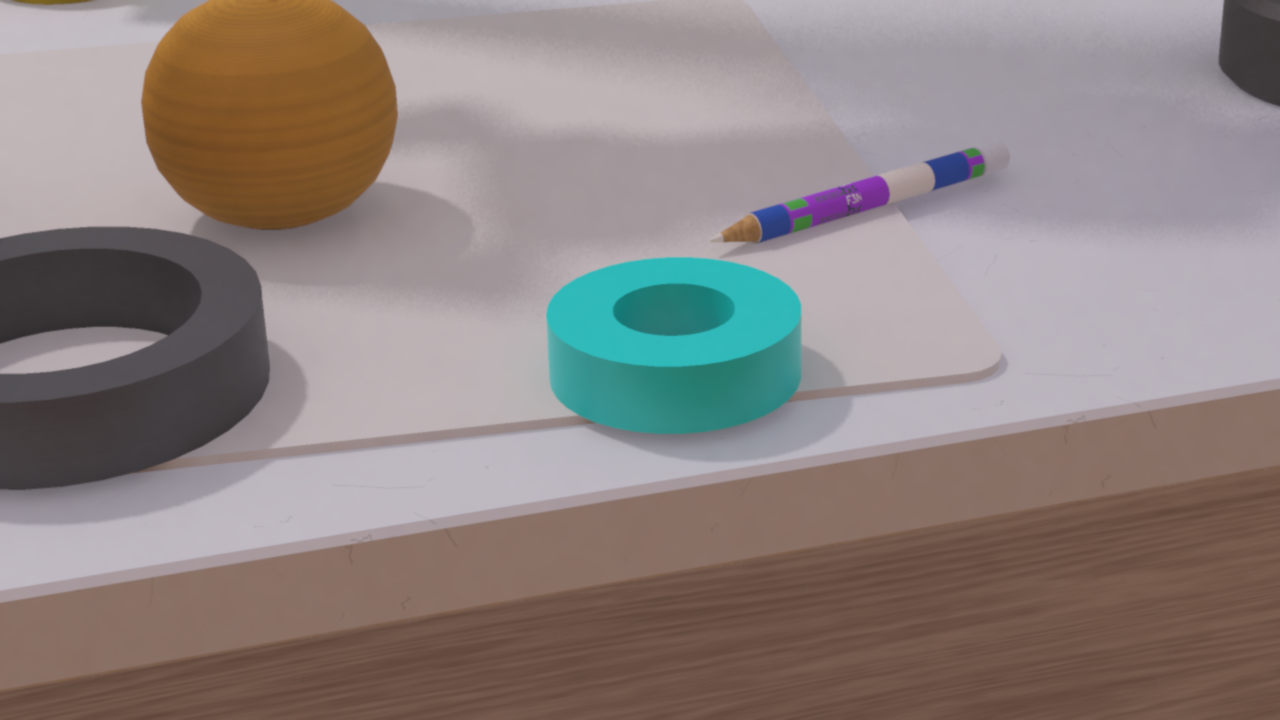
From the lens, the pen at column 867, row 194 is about 69.5 cm away.
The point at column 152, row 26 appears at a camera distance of 89.0 cm.
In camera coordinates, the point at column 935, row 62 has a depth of 82.9 cm.
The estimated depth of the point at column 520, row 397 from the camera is 59.7 cm.
